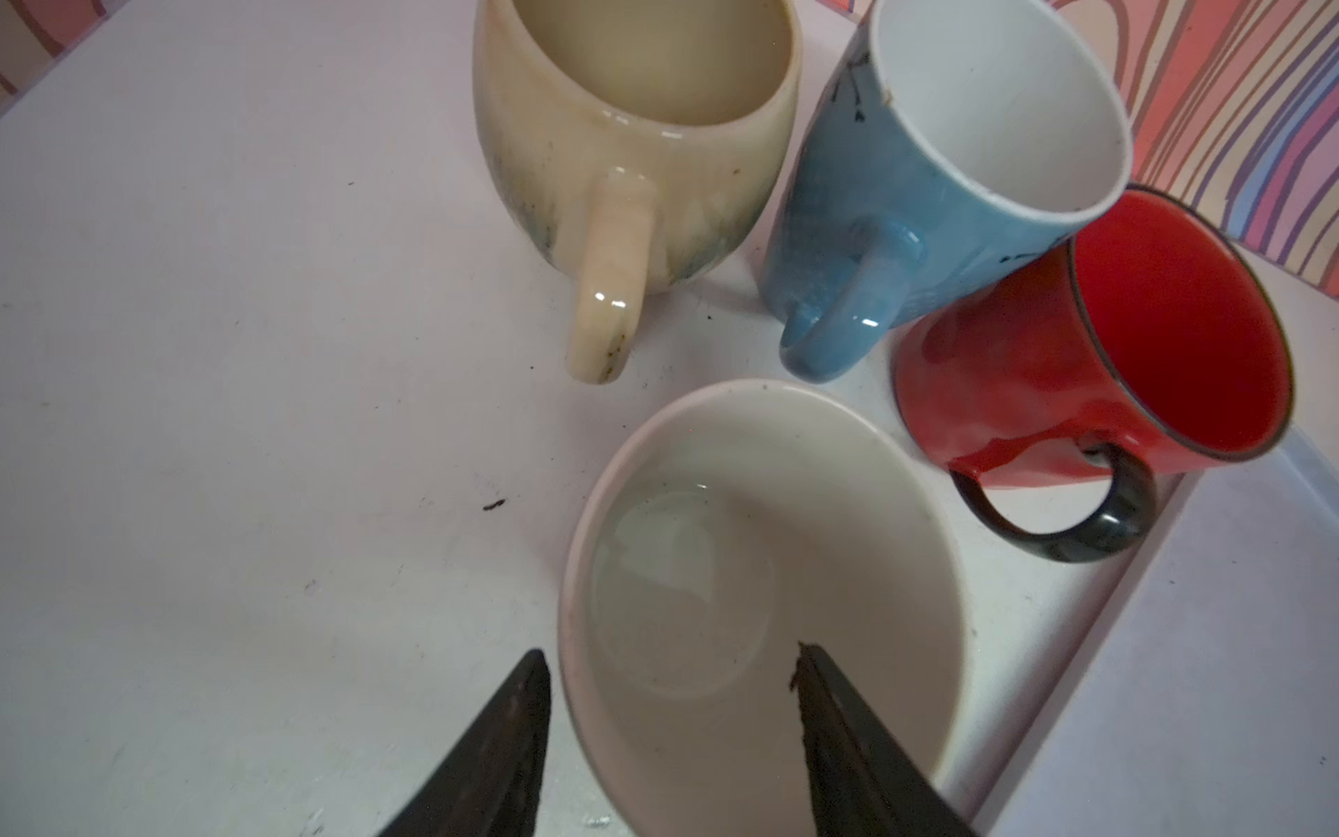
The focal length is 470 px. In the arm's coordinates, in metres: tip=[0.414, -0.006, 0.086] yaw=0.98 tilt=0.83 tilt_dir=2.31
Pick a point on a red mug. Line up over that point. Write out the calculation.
Red mug: at (1146, 309)
Where the gripper would land: (615, 642)
Gap right in the image ≈ 0.192 m
Gap up in the image ≈ 0.110 m
Image right, in the arm's axes = (cos(yaw), sin(yaw)) = (cos(0.98), sin(0.98)) = (0.557, 0.830)
Image up, in the arm's axes = (-sin(yaw), cos(yaw)) = (-0.830, 0.557)
Move = gap right × image right + gap up × image up = 0.192 × (0.557, 0.830) + 0.110 × (-0.830, 0.557) = (0.016, 0.221) m
New position = tip + move = (0.414, -0.006) + (0.016, 0.221) = (0.430, 0.215) m
Length of the move = √(0.016² + 0.221²) = 0.222 m
Already lined up (within 0.02 m)? 0.222 ≥ 0.02, so no
